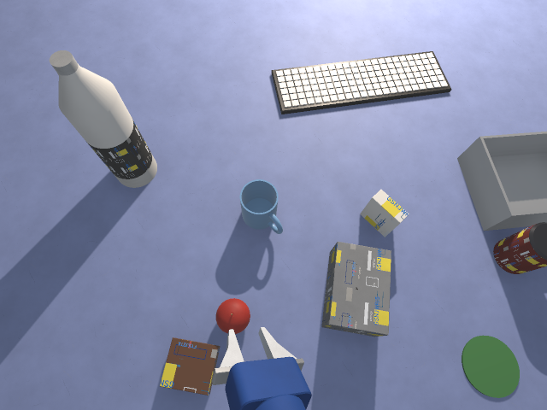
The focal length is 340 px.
[request] Which is nearer to the camera, would you say: the box at <190, 366> or the keyboard at <358, 82>?
[reply] box
[request] Depth estimate for pixel <393, 209>, please. In centimeters, please. Number only.
[reply] 64.1
[request] Which one is more in the foreground, pixel <391, 88> or the can at <523, 250>?
[reply] can at <523, 250>
[request] What's the camera's distance to the coaster at <491, 366>? In centimeters, please. Number only.
[reply] 61.7
[request] How far away from the viewer does pixel <535, 137> sit? In centimeters, please. Number only.
[reply] 72.7
[request] Please report the distance between the lens and pixel <291, 288>. In centimeters, please. Number only.
[reply] 66.2
[request] What is the depth value of pixel <93, 219>? In centimeters, please. Number only.
[reply] 70.2
